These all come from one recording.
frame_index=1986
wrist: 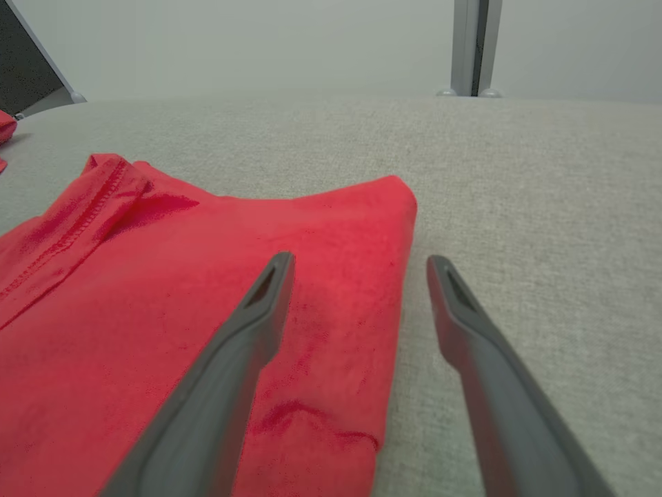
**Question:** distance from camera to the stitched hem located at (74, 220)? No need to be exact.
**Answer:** roughly 0.17 m

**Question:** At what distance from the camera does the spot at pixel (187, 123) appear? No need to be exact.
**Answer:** roughly 0.33 m

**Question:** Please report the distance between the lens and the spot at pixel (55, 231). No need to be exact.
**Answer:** roughly 0.17 m

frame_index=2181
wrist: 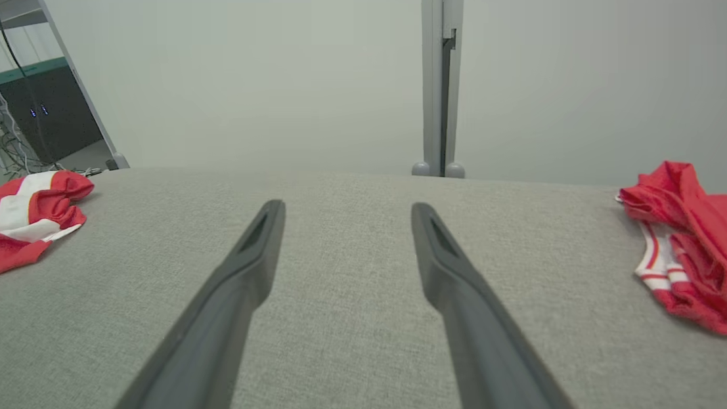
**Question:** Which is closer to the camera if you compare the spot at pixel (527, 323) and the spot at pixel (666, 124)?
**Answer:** the spot at pixel (527, 323)

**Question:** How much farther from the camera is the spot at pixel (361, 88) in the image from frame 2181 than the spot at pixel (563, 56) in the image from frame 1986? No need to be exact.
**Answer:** 0.21 m

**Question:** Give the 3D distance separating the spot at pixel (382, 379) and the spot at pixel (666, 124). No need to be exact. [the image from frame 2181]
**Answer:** roughly 0.63 m

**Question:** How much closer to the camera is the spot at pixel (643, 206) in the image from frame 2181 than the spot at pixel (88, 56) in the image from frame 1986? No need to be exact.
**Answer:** 0.55 m

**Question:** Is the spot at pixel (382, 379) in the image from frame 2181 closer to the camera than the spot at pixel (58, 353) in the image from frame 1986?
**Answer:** no

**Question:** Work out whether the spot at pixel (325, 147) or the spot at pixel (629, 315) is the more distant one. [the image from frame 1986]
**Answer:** the spot at pixel (325, 147)

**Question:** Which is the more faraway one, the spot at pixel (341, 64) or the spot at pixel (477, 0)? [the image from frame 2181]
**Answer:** the spot at pixel (341, 64)

